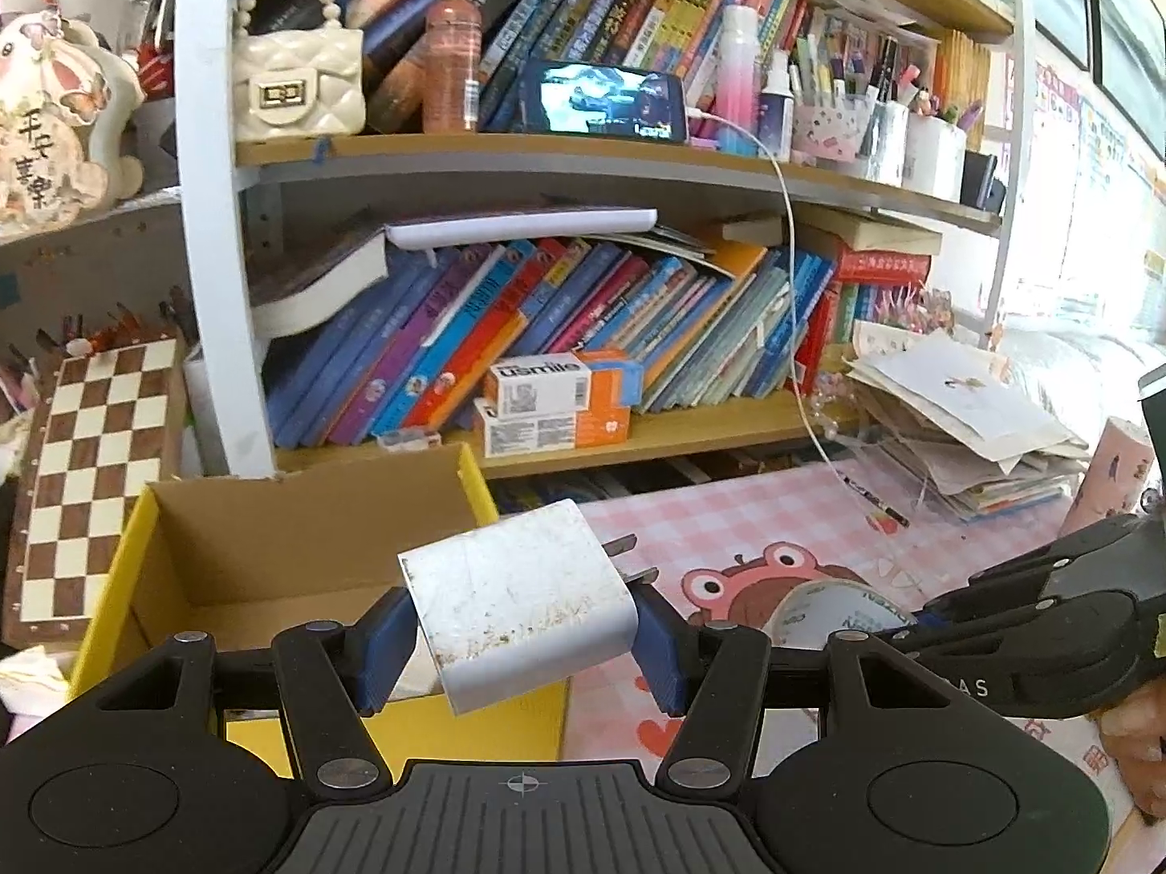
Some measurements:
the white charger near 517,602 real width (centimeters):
4.8
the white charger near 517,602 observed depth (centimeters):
13.3
